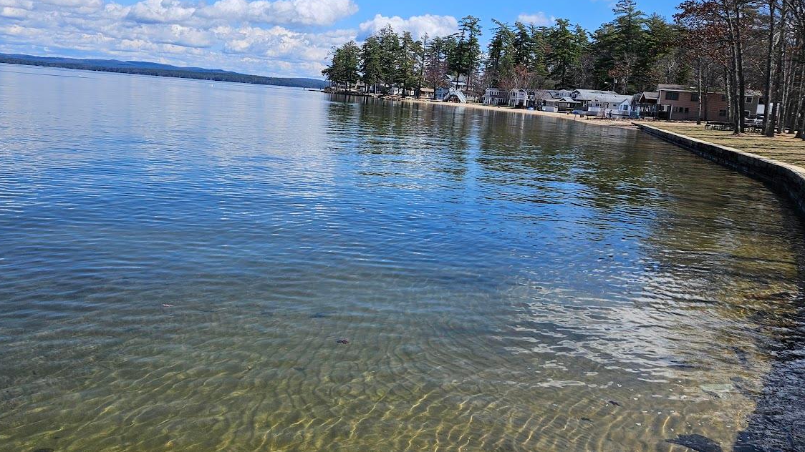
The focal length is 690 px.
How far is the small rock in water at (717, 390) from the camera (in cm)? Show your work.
Edges: (699, 388), (734, 388)
Real span ≈ 37.5 cm
Span in the image = 734 - 699 = 35 px
Distance from the camera = focal length · real span / span in the image = 690 · 37.5 / 35 = 739.3 cm
